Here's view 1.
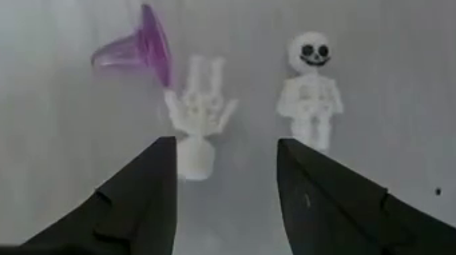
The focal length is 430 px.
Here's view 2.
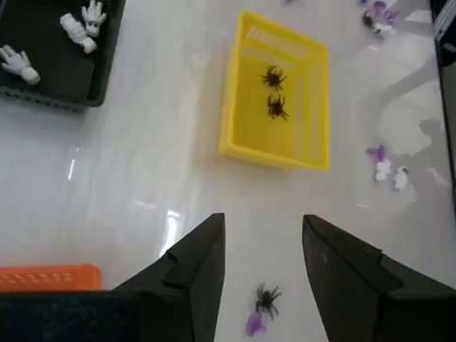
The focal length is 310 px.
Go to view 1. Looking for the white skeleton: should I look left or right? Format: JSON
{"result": "right"}
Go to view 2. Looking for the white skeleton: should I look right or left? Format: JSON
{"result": "left"}
